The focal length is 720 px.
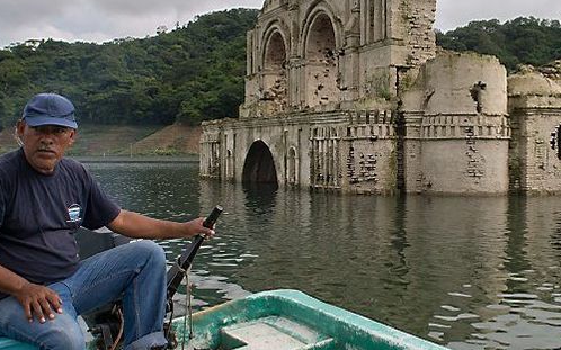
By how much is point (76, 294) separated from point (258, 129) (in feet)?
93.5

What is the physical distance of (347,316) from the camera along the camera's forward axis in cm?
439

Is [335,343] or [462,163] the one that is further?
[462,163]

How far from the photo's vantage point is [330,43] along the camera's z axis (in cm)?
3463

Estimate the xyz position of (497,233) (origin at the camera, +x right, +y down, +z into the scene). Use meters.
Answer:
(4.75, 1.28, 15.24)

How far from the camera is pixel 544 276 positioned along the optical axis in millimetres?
10583

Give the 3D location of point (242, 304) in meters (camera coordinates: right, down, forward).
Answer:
(-0.28, 0.98, 5.45)

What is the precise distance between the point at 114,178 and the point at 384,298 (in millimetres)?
35019

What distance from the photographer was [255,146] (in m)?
34.3

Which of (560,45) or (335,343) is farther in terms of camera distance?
(560,45)

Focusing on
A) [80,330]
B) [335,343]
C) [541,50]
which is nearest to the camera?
[80,330]

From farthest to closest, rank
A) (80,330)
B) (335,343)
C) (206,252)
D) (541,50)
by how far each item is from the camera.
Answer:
1. (541,50)
2. (206,252)
3. (335,343)
4. (80,330)

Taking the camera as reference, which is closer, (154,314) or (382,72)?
(154,314)

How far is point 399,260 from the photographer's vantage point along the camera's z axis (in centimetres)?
1222

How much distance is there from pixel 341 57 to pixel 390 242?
671 inches

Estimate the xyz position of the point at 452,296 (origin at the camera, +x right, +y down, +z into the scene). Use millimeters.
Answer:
(2314, 1644, 9419)

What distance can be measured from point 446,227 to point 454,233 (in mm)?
947

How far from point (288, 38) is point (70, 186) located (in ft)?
108

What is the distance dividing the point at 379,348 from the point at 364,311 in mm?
5034

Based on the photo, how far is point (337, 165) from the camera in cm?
2572

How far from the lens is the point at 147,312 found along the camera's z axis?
4.10m

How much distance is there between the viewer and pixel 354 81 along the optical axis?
2936cm

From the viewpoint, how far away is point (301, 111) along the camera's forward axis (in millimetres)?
28205
